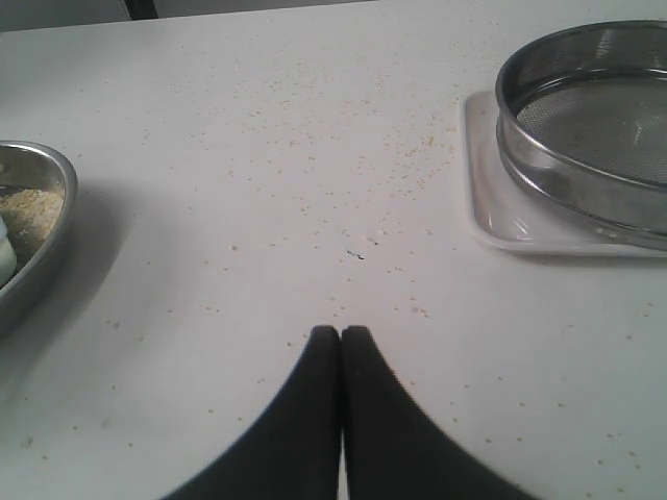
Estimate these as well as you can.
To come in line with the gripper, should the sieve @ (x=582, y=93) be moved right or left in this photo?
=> Left.
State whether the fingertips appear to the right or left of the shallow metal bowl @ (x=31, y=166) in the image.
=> Right.
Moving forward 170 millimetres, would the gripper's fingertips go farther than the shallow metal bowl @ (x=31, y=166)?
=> No.
